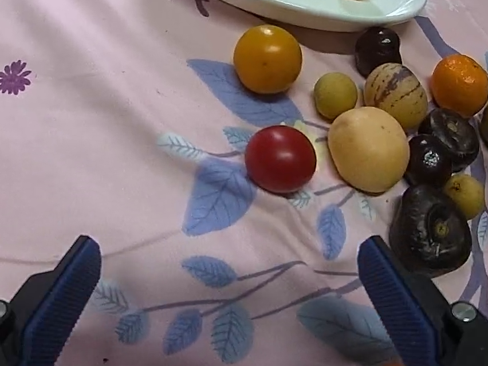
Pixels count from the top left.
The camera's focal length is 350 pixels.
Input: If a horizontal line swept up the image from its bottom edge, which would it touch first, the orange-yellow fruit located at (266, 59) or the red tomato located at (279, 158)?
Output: the red tomato
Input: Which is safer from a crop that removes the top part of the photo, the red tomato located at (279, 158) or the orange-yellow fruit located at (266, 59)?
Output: the red tomato
